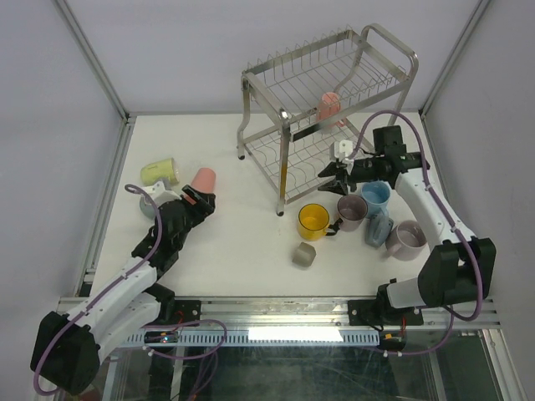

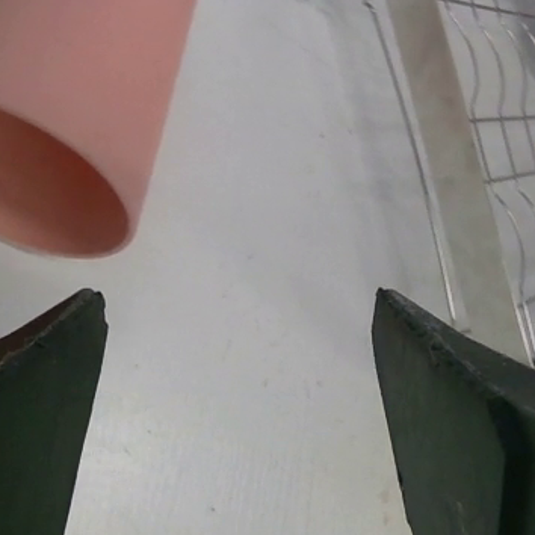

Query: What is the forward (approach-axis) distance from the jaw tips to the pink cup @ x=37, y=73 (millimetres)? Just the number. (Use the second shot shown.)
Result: 55
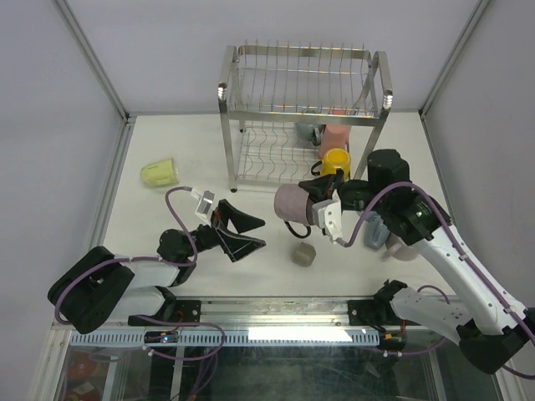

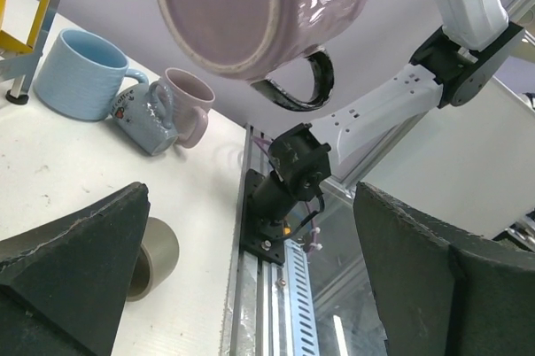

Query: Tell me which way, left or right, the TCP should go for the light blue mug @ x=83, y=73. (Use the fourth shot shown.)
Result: left
